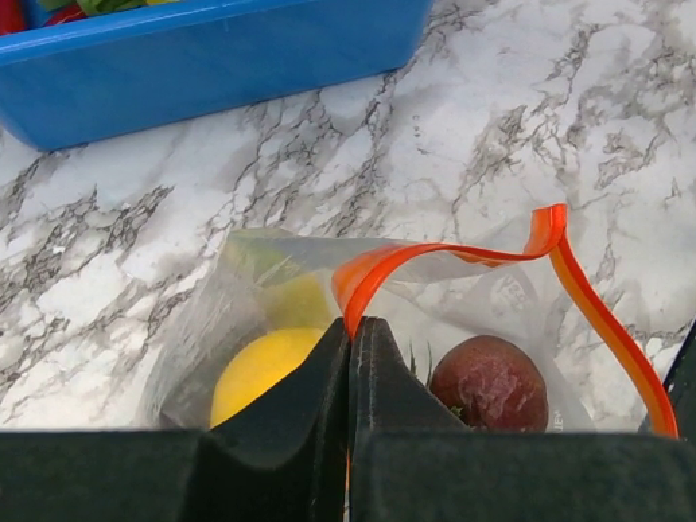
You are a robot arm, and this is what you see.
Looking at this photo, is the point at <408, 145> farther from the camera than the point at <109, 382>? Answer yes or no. Yes.
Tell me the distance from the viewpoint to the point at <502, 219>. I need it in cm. 45.5cm.
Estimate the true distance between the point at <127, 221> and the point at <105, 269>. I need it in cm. 4.1cm.
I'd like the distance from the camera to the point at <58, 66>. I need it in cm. 38.1cm.
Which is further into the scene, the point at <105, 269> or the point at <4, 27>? The point at <4, 27>.
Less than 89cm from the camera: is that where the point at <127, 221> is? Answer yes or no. Yes.
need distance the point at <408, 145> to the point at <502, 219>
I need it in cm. 10.0cm.
